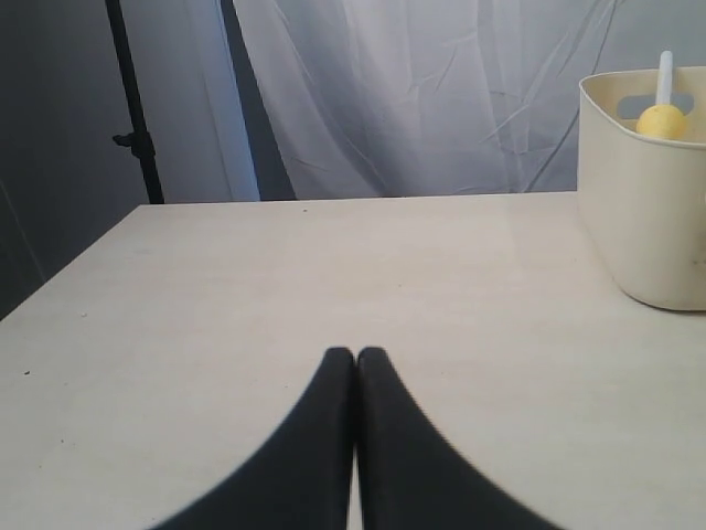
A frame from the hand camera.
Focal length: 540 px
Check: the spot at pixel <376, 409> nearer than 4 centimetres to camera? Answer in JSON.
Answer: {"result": false}
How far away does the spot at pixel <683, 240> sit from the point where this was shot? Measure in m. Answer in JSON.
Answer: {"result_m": 0.403}
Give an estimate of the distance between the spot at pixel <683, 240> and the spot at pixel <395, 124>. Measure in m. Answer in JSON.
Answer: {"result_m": 0.518}
